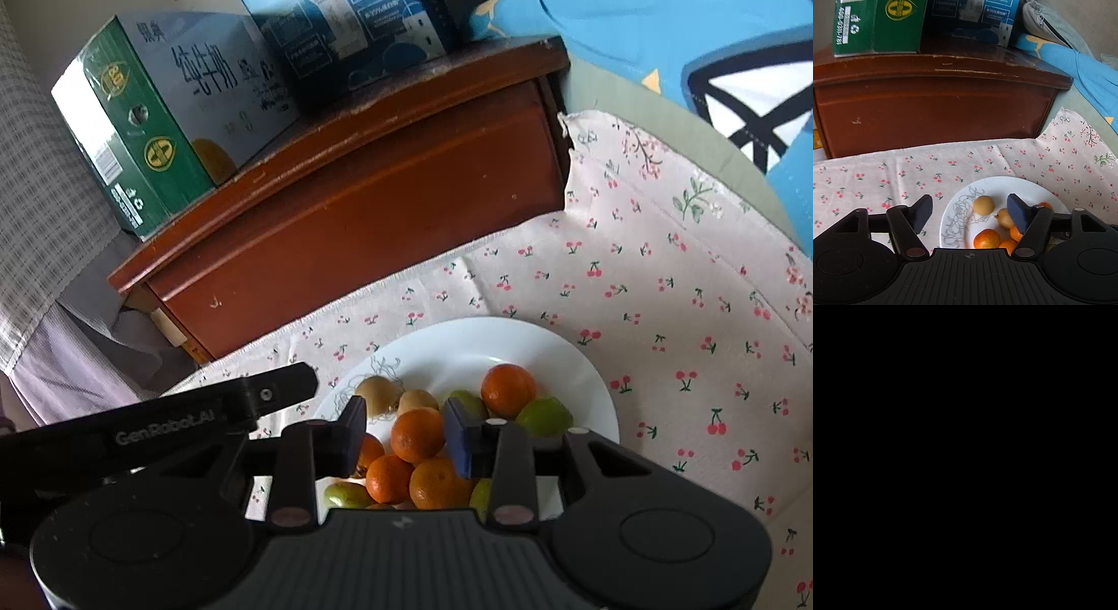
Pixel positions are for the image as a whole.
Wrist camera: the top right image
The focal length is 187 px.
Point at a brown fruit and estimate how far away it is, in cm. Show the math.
Location: (984, 205)
Edges: (972, 205), (994, 205)
Span in the image = 994 - 972 = 22 px
Physical span ≈ 2.9 cm
Distance from the camera = focal length * physical span / span in the image = 187 * 2.9 / 22 = 24.6 cm
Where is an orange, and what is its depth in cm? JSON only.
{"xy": [986, 239], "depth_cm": 19.3}
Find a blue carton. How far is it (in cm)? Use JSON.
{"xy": [977, 8], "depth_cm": 36.9}
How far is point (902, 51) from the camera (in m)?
0.19
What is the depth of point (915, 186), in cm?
26.2
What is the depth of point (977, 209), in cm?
23.6
